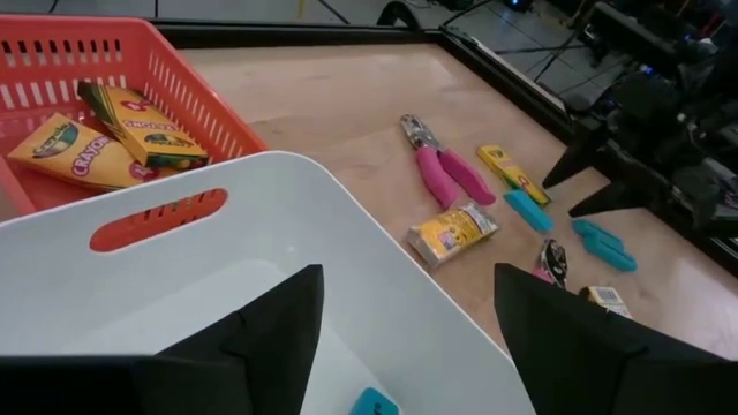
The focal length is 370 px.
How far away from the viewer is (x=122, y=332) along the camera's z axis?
0.576 ft

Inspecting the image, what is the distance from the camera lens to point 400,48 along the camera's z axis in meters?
0.575

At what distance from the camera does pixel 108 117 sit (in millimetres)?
226

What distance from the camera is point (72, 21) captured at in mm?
224

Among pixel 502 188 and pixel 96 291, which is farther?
pixel 502 188

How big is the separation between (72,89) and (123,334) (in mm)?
174

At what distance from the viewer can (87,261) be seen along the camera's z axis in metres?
0.137

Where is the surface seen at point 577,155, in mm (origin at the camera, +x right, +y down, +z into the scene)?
(228, -63, 413)

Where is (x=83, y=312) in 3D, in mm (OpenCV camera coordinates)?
(-123, 43, 157)

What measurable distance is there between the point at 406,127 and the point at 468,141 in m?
0.096

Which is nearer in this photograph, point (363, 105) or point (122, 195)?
point (122, 195)

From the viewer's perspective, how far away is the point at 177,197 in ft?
0.496

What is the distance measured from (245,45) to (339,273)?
0.307 m

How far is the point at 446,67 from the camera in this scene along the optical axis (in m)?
0.600

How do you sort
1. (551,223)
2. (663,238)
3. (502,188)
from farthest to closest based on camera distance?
(663,238), (502,188), (551,223)

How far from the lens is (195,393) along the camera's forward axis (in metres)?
0.045

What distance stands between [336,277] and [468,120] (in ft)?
1.199
